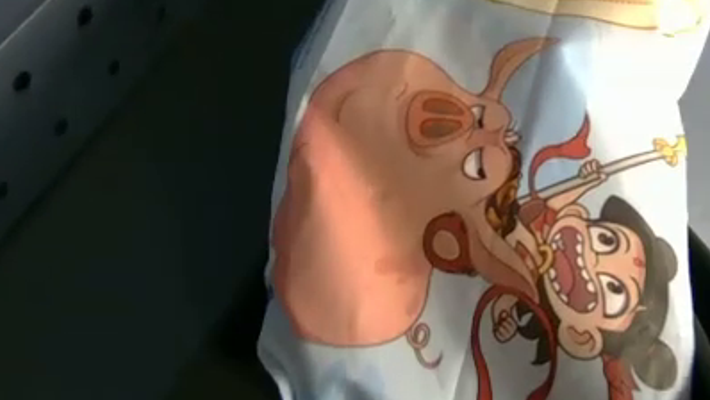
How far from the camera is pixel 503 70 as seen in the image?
102 mm

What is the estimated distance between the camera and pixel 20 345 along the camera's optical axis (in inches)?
8.05

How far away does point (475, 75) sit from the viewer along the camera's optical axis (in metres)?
0.103

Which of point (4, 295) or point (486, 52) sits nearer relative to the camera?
point (486, 52)

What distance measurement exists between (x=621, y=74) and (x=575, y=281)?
39mm

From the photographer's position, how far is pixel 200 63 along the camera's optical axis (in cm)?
23.9

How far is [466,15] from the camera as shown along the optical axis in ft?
0.354

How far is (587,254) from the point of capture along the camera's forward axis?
8.4 cm

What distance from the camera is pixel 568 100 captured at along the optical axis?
3.71 inches

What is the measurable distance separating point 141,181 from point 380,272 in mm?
152

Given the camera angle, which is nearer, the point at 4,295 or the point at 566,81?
the point at 566,81

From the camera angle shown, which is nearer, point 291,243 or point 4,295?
point 291,243

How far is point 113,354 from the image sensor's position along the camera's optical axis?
20.4 cm

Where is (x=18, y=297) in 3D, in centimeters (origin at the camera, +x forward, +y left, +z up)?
(20.9, 11.0, -3.2)

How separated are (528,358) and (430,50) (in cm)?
5.7

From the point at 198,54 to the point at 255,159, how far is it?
0.167 ft

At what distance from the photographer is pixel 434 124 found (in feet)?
0.335

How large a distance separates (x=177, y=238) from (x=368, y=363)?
0.468 feet

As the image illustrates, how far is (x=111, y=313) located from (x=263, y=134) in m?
0.081

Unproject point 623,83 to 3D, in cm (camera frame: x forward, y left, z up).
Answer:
(9.6, -4.6, 2.0)

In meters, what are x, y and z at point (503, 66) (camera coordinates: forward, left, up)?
(0.102, -0.027, 0.024)
